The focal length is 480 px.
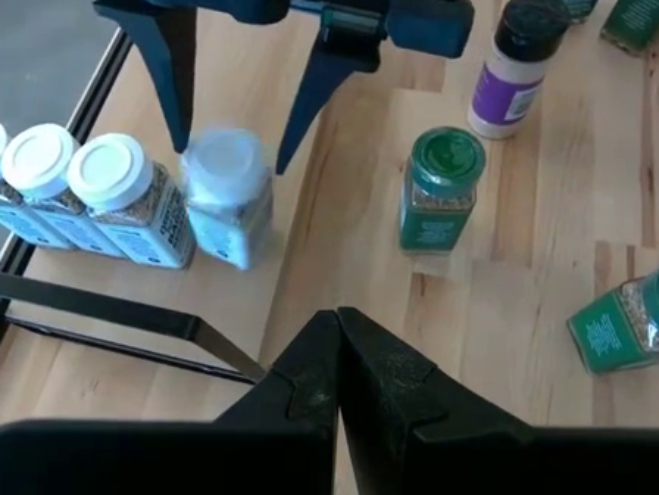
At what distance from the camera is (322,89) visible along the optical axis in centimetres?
20.9

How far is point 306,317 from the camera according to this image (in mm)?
370

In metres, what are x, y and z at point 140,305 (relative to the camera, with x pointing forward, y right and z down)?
(0.186, -0.077, 0.024)

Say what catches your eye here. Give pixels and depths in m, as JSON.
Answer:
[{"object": "shelf", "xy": [253, 296], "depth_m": 0.331}, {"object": "white-lidded jar", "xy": [222, 199], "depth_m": 0.246}]

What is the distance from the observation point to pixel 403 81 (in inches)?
18.15

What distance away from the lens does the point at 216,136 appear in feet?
0.831

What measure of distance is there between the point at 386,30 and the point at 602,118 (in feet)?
1.077

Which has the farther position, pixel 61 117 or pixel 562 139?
pixel 61 117

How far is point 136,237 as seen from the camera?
289mm

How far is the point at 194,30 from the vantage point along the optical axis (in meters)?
0.227

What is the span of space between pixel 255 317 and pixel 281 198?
0.094m

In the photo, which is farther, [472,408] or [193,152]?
[193,152]

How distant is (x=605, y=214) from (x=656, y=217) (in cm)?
3.7

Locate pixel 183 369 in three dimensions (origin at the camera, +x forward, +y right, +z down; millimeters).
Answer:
(356, -113, 93)

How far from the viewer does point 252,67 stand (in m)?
0.419

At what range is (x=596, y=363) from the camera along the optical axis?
331mm

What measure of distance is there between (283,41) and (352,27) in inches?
10.06

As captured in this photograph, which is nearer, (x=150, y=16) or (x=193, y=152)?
(x=150, y=16)
